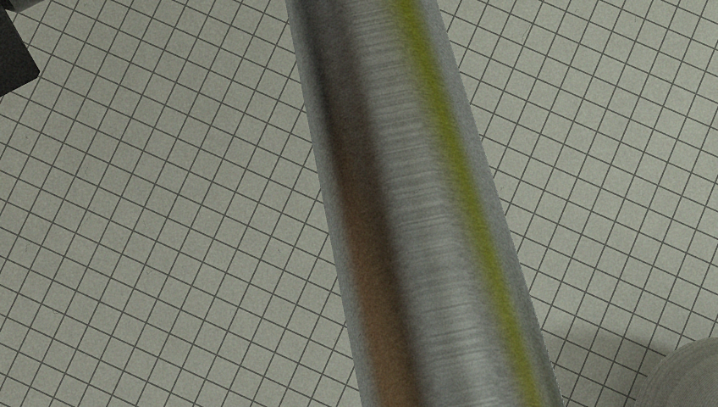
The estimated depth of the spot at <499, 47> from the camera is 404 millimeters.
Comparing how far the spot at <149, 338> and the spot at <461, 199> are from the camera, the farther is the spot at <149, 338>.
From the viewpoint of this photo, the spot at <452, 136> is 205 millimeters away.
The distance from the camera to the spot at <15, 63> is 278 millimeters.
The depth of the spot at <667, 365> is 349 millimeters.
